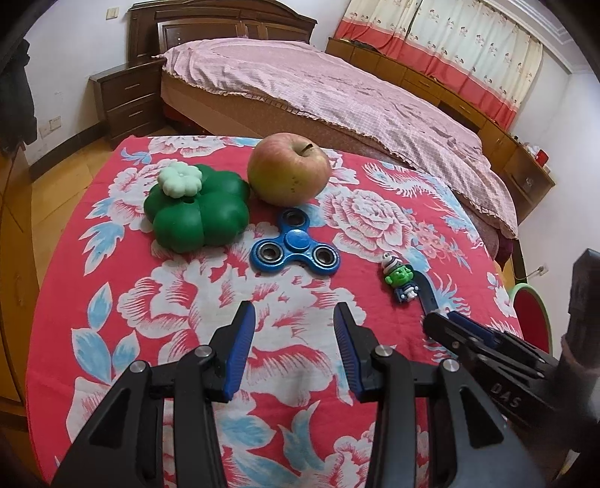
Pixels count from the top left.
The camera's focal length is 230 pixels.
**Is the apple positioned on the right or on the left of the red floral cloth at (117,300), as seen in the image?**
Right.

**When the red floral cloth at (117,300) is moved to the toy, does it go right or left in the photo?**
Right.

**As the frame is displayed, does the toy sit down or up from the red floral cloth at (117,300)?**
Up.

